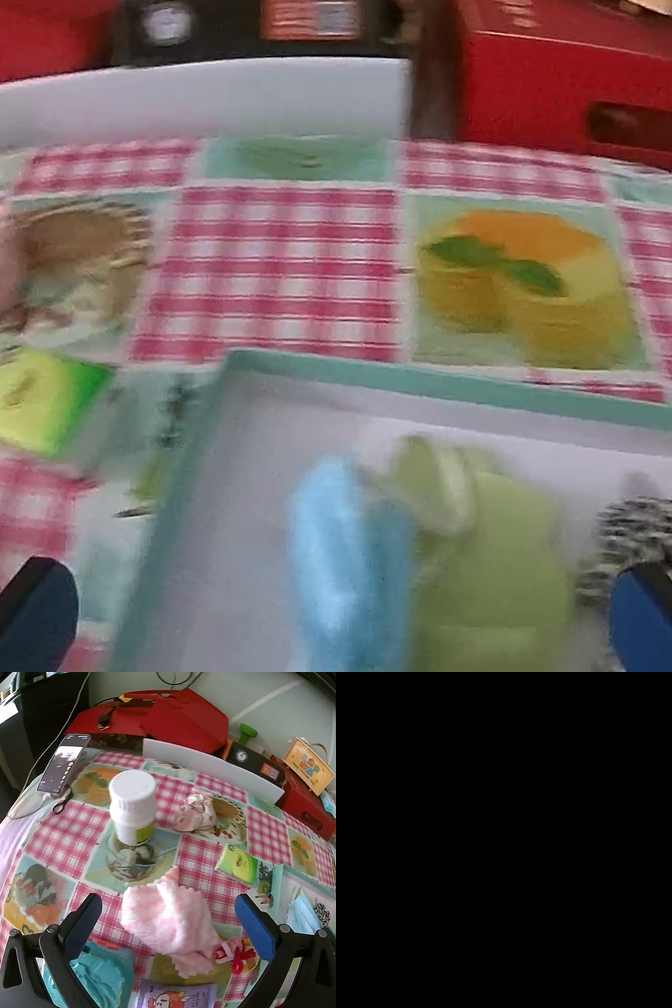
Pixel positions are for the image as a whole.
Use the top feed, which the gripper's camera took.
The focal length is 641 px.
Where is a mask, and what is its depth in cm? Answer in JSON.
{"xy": [341, 641], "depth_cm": 14.6}
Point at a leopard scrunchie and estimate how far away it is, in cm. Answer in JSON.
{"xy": [648, 527], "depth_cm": 19.4}
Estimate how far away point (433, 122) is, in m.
0.468
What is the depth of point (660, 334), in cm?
28.1
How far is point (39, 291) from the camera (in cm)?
31.1
